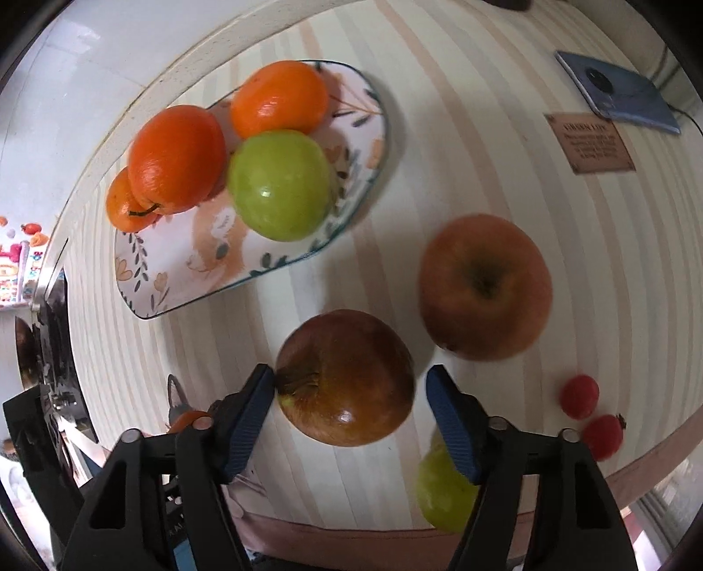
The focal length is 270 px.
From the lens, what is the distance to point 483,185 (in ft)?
0.438

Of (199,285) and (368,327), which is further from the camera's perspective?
(199,285)

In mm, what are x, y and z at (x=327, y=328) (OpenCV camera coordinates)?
(-9, 12, 111)

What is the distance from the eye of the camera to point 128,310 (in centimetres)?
23.4

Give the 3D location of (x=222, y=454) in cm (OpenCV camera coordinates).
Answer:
(-3.7, 4.6, 6.4)

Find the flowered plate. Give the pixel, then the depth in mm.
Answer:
(175, 272), 192 mm

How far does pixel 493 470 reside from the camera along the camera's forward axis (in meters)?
0.054

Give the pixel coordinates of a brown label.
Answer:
[589, 143]

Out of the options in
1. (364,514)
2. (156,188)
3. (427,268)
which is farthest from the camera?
(364,514)

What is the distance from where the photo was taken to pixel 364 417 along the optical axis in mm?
99

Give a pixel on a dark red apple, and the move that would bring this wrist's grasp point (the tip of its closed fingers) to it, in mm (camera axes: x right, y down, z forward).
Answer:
(345, 377), offset (-3, -7, -29)

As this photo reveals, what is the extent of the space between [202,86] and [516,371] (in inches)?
15.39

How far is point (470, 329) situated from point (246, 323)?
0.479 ft

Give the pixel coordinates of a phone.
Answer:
[615, 92]

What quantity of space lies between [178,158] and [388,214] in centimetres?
13.2

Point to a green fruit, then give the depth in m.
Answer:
(278, 185), 0.113 m

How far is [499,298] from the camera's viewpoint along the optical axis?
0.267 ft

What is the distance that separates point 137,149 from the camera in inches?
4.56

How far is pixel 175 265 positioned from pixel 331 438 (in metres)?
0.185

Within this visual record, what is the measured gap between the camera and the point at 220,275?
0.535 feet

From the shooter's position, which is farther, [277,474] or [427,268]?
[277,474]

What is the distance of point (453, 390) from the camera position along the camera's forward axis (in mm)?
94
